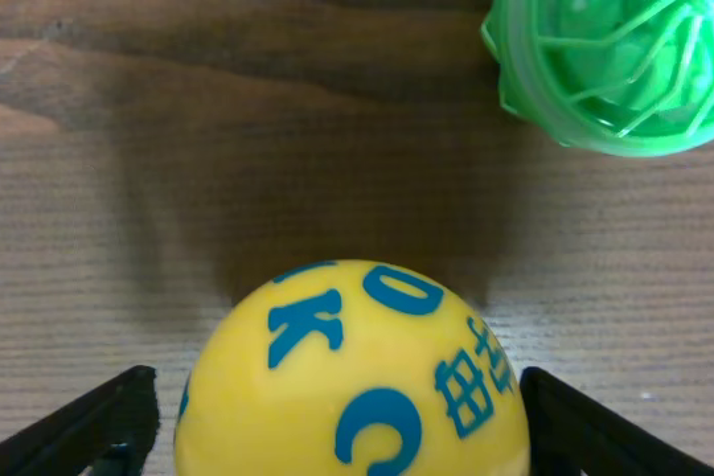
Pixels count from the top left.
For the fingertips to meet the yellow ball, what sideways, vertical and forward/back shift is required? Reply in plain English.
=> Should be 0.4 centimeters to the right, 3.0 centimeters up and 2.7 centimeters back.
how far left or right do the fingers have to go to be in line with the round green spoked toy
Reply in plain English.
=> Approximately 5.1 centimeters to the right.
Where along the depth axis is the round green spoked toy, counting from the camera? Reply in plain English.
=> It's roughly 7.2 centimeters from the lens.
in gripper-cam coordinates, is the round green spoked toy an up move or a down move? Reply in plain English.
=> Shift up.
